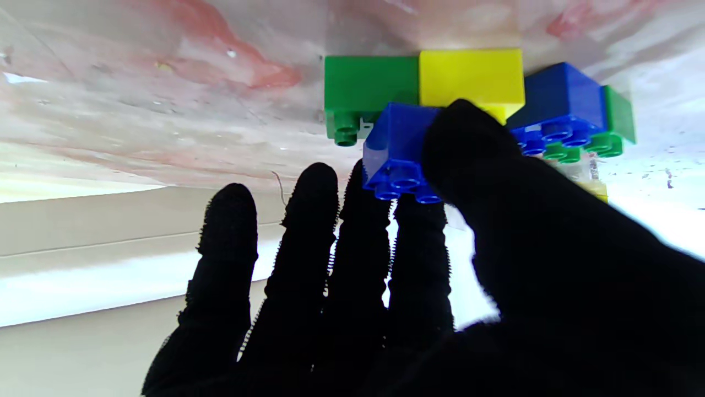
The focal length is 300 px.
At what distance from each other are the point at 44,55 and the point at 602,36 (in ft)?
0.600

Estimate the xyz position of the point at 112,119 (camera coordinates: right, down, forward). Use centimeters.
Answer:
(-12.8, -4.3, 16.6)

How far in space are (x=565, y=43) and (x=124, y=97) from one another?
0.576ft

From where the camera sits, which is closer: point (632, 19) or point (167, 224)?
point (632, 19)

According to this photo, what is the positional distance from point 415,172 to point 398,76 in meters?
0.036

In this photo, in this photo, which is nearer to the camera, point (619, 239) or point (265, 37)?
point (619, 239)

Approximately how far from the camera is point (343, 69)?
0.103 m

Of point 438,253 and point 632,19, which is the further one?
point 438,253

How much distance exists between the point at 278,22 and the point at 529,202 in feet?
0.264

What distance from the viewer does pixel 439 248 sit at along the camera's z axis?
0.123 meters

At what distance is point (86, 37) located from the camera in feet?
0.307

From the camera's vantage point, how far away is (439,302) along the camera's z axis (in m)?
0.112

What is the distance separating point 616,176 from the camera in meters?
0.302

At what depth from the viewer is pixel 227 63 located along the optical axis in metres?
0.108

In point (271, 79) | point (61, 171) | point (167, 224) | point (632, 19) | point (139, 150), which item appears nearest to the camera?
point (632, 19)

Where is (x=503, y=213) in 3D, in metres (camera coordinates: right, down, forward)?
(0.034, 0.003, 0.064)

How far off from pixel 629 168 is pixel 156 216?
1.672 ft

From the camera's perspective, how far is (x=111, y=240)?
1.147 ft

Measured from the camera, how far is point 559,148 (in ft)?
0.441

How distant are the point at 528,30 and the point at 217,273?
0.130m

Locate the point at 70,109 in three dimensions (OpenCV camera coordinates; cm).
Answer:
(-13.8, -4.5, 15.1)

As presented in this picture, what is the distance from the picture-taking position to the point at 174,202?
39.3 cm

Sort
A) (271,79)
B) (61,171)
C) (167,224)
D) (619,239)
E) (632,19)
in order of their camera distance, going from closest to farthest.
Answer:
(619,239) → (632,19) → (271,79) → (61,171) → (167,224)
